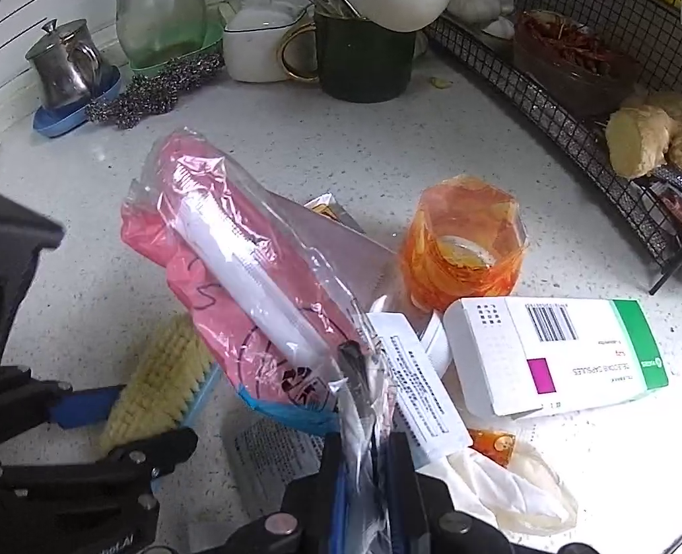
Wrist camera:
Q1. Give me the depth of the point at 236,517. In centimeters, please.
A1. about 15.6 cm

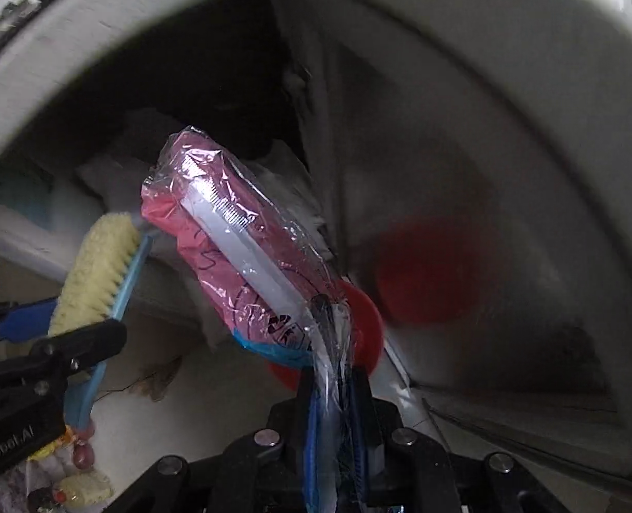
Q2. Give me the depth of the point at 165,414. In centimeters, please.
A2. about 65.1 cm

